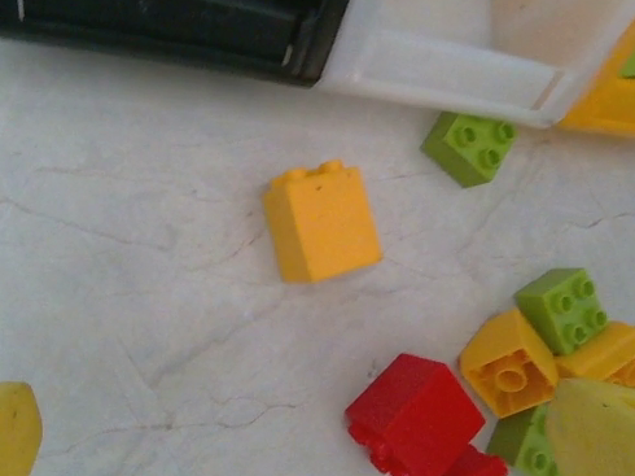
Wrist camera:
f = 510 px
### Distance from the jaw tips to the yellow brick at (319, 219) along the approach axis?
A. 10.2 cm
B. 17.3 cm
A.

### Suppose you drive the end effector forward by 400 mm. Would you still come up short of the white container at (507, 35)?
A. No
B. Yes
A.

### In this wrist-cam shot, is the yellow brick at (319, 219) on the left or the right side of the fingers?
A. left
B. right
B.

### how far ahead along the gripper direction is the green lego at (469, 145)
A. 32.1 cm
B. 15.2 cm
B.

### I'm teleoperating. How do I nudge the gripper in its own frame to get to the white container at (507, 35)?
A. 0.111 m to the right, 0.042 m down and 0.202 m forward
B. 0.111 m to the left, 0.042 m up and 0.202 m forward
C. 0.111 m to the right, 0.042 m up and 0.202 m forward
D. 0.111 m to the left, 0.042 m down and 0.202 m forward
C.

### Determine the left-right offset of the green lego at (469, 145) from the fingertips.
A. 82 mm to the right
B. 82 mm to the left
A.

